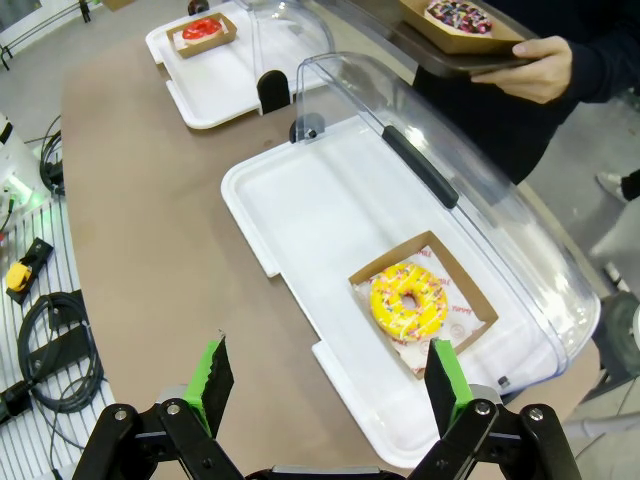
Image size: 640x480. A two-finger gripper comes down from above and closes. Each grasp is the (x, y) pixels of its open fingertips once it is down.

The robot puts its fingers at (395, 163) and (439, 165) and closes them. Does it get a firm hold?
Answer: Yes

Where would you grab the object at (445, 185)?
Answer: [[400, 169], [435, 161]]

